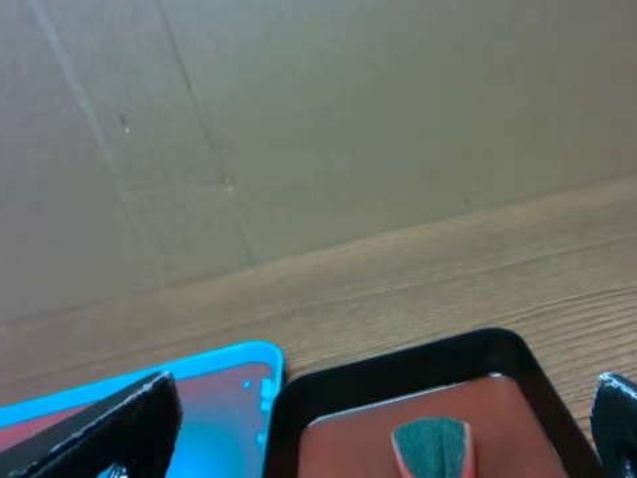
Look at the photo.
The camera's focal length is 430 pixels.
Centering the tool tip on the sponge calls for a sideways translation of 3 cm to the right.
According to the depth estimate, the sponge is 27 cm from the camera.
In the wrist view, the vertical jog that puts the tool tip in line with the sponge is 15 cm down.
